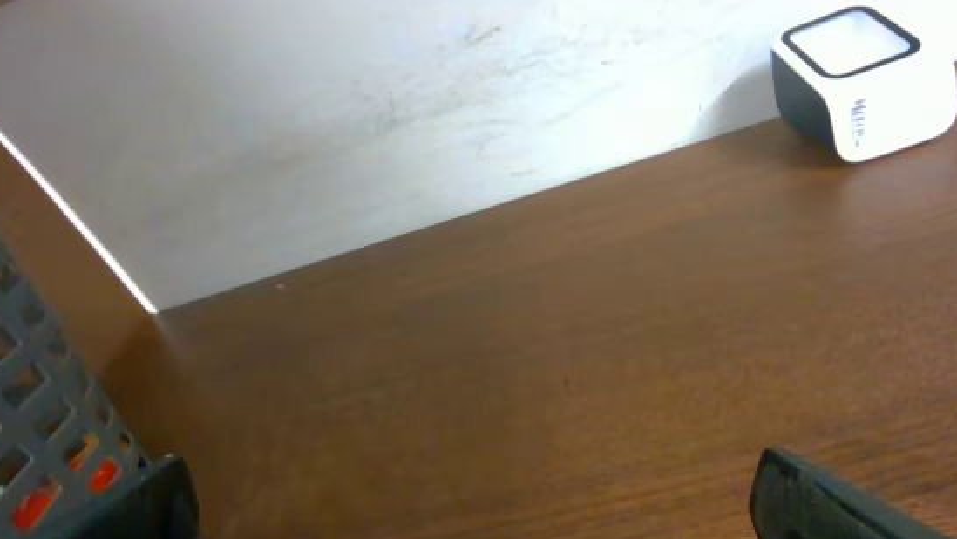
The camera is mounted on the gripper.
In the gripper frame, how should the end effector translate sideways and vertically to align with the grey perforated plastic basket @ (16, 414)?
left: 0.212 metres / down: 0.095 metres
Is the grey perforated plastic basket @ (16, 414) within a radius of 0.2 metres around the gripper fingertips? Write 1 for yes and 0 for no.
0
